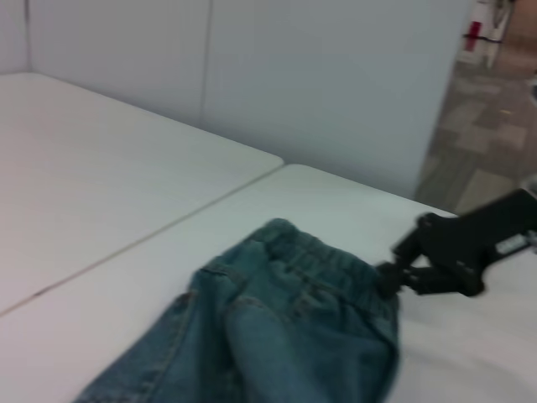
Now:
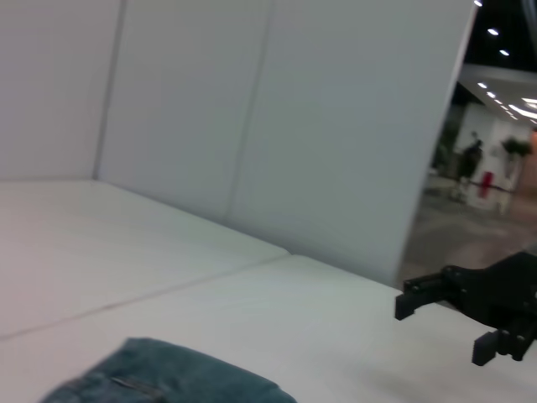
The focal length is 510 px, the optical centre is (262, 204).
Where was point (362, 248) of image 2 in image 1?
[375, 150]
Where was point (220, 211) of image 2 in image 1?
[191, 110]
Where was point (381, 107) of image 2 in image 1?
out of view
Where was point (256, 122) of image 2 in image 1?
out of view
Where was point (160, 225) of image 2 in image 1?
[117, 138]
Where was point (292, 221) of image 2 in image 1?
[284, 119]
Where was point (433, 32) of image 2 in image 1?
out of view
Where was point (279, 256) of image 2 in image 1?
[273, 168]
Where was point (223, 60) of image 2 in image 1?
out of view
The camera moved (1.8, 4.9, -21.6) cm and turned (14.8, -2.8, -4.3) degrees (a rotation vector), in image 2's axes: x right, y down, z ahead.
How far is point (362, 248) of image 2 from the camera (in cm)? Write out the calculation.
Same point in image 1: (375, 150)
Lens distortion: small
Without the rotation = (375, 150) rotated by (-14.8, 2.8, 4.3) degrees = (401, 292)
Shift in y = 292 - 248 = 44 px
Pixels from centre = 292 - 204 = 88 px
Depth = (focal length · move down - pixels from centre · move ahead) / shift = (510 · 4.9 - 88 · (-21.6)) / 44 = (2499 - (-1900.8)) / 44 = 4399.8 / 44 = 100.0 cm
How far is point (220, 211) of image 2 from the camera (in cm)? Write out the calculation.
Same point in image 1: (191, 110)
Lens distortion: small
Without the rotation = (191, 110) rotated by (-14.8, 2.8, 4.3) degrees = (219, 239)
Shift in y = 239 - 211 = 28 px
Pixels from centre = 239 - 204 = 35 px
Depth = (focal length · move down - pixels from centre · move ahead) / shift = (510 · 4.9 - 35 · (-21.6)) / 28 = (2499 - (-756)) / 28 = 3255 / 28 = 116.2 cm
